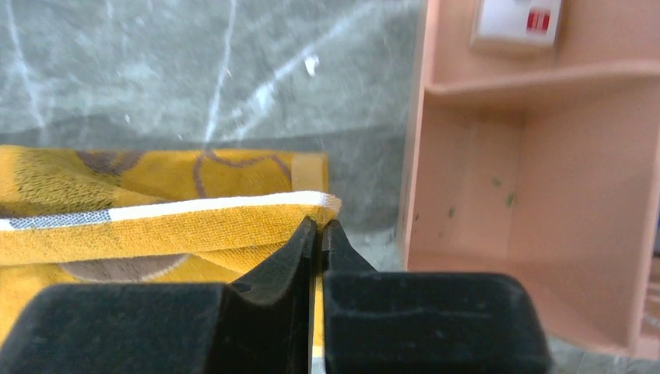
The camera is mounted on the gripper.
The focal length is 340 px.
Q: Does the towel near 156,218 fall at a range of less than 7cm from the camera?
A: No.
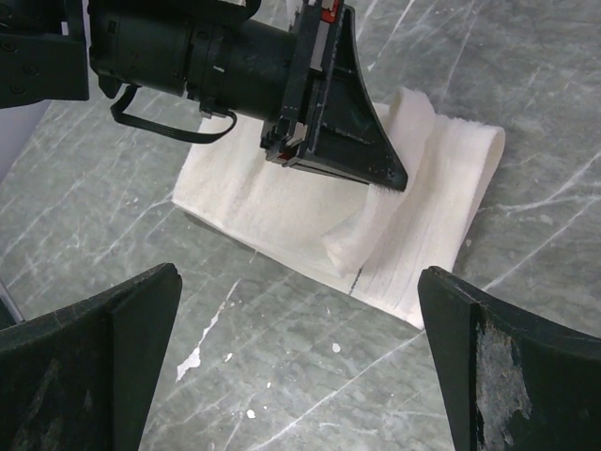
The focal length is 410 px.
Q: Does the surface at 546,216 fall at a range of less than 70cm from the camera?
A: Yes.
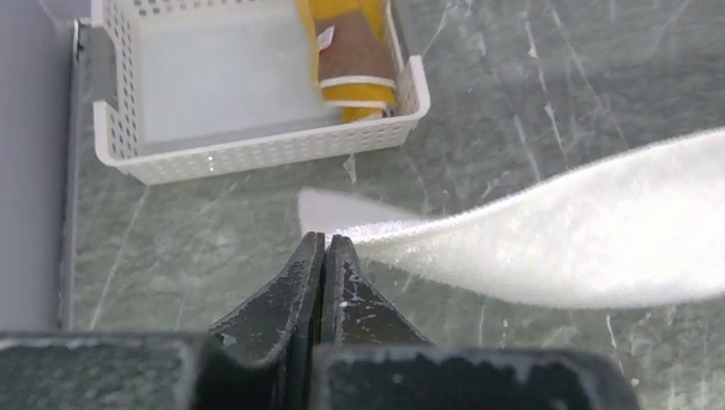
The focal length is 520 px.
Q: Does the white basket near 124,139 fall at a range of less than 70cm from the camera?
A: Yes.
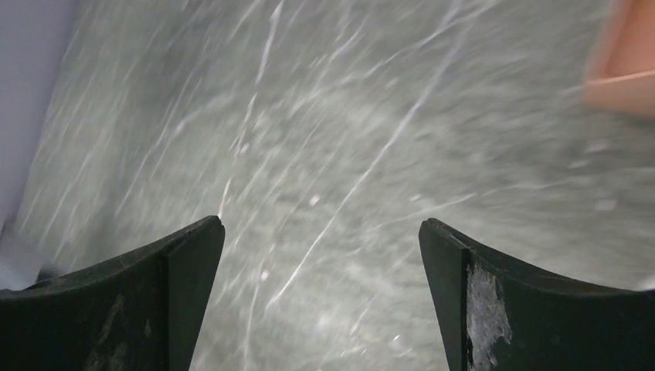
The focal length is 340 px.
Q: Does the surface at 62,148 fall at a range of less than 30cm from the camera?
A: No.
